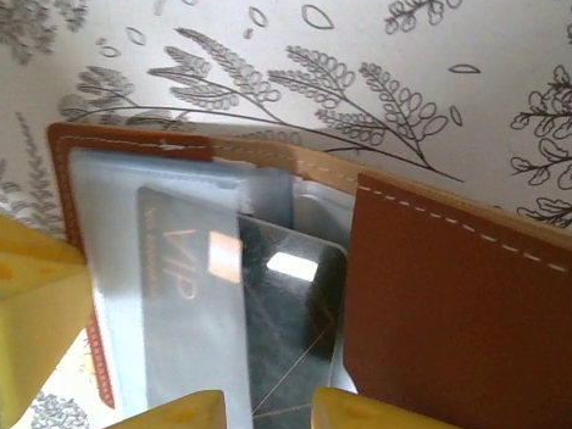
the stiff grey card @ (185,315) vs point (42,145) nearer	The stiff grey card @ (185,315)
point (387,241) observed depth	3.0 inches
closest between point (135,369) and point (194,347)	Point (194,347)
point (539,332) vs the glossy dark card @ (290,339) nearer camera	Point (539,332)
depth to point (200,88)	4.4 inches
